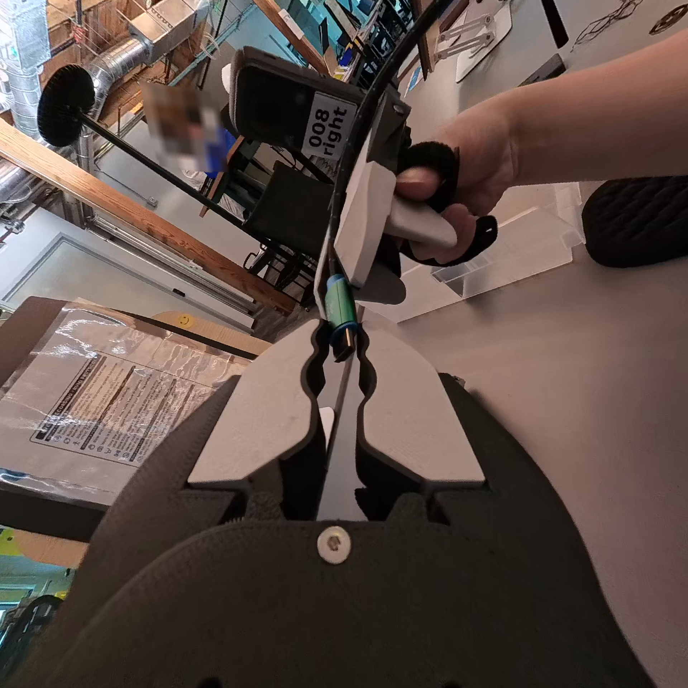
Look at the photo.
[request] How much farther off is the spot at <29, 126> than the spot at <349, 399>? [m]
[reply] Approx. 1.91 m.
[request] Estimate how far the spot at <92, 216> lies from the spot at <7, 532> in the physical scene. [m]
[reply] Approx. 4.86 m.
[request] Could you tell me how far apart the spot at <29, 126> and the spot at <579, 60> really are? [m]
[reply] Approx. 3.87 m.
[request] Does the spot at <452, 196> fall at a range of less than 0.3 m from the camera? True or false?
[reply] True.
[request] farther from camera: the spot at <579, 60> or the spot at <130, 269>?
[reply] The spot at <130, 269>.
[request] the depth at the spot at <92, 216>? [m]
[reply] Approx. 3.83 m.
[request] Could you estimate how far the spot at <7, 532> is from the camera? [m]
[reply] Approx. 4.33 m.
